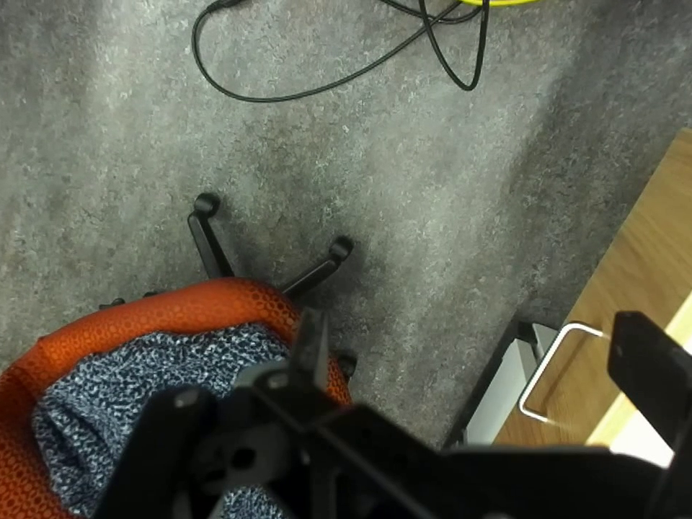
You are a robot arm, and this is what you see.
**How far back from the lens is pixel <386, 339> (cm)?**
Around 140.3 cm.

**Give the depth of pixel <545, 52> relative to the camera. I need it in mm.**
Around 1062 mm.

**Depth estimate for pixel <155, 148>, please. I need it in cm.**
Around 133.0 cm.

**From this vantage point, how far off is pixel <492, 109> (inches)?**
Around 44.3 in.

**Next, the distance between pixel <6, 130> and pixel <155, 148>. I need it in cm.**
Around 41.3 cm.

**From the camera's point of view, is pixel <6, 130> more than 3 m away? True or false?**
False.

